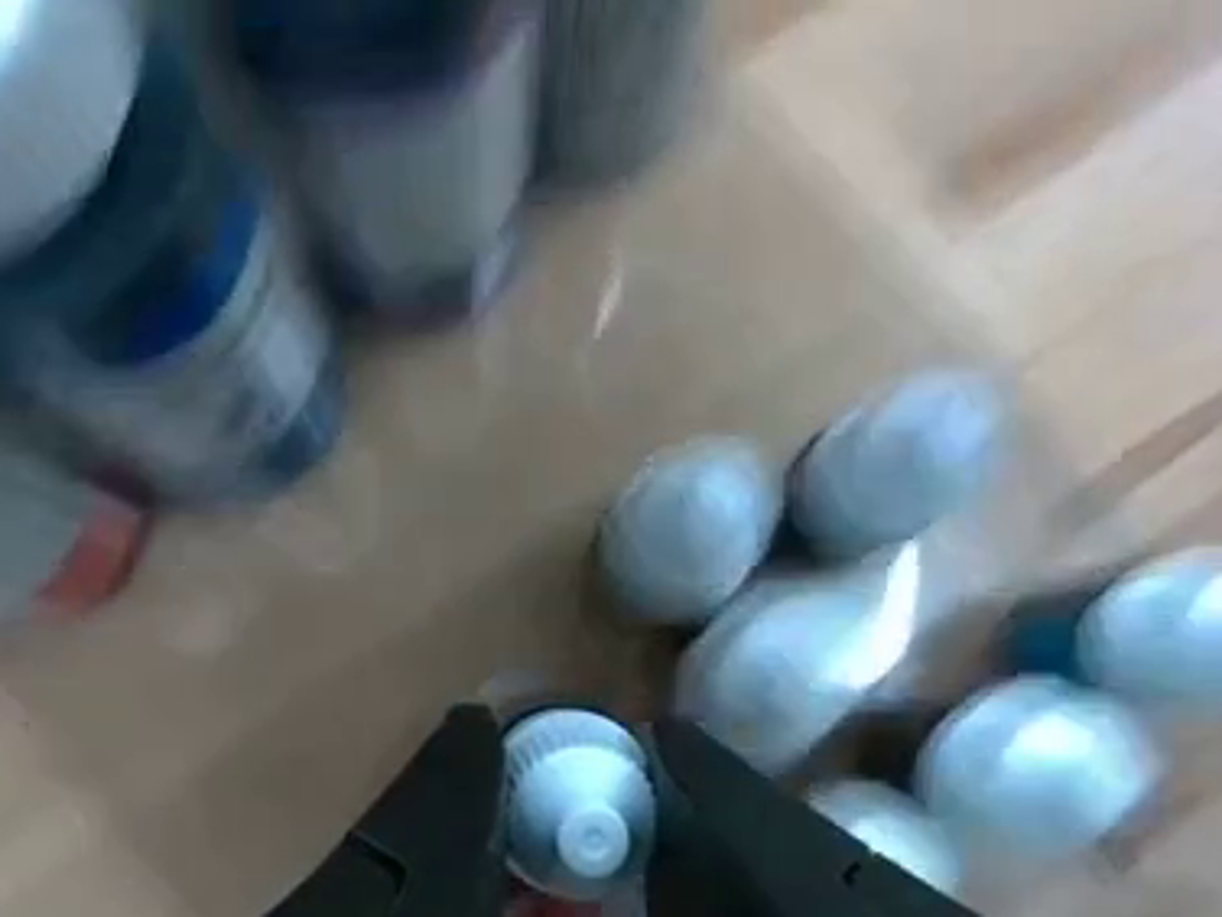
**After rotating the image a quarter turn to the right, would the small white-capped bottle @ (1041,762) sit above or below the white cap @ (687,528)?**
below

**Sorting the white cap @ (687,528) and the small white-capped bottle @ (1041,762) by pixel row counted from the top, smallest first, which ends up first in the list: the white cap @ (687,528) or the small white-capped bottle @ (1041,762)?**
the white cap

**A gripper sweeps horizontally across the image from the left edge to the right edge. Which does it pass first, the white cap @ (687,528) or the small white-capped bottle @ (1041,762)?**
the white cap

